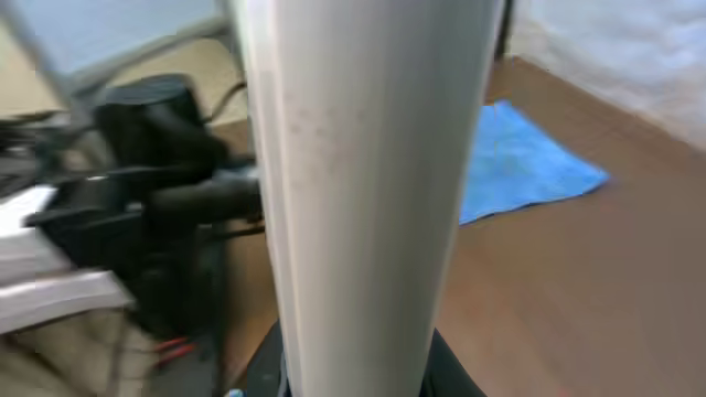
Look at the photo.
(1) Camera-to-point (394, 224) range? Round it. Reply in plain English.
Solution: In this image, the depth of point (394, 224) is roughly 2 inches.
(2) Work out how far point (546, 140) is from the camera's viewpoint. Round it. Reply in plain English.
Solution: Point (546, 140) sits 24 inches from the camera.
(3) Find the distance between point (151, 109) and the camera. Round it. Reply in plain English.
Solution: Judging by eye, point (151, 109) is 10 inches from the camera.
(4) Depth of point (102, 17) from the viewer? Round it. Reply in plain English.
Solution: Point (102, 17) is at a depth of 33 inches.
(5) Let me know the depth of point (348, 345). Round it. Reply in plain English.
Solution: Point (348, 345) appears at a camera distance of 2 inches.
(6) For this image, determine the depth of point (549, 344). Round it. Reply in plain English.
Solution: Looking through the camera, point (549, 344) is about 14 inches away.
